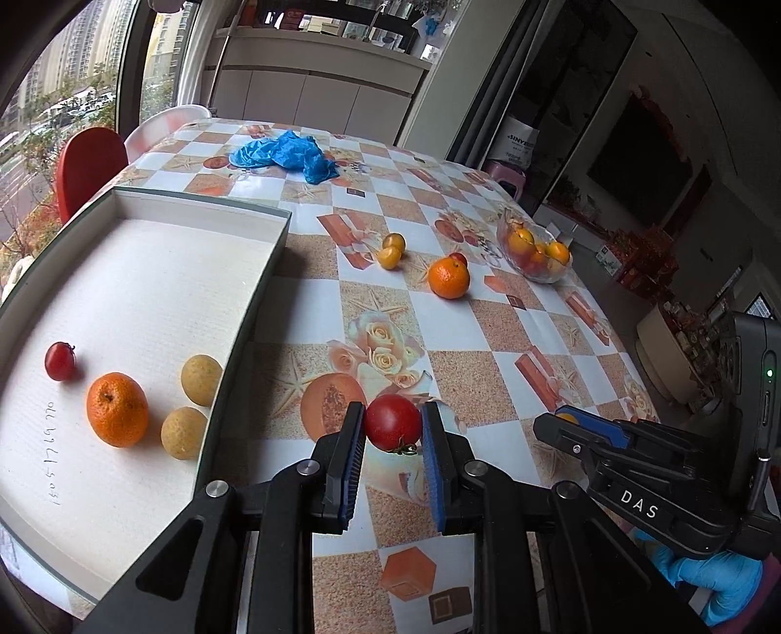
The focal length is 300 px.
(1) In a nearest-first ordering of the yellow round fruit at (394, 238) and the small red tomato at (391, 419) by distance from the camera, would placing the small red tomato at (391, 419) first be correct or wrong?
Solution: correct
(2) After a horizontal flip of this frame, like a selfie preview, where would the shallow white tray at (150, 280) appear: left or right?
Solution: right
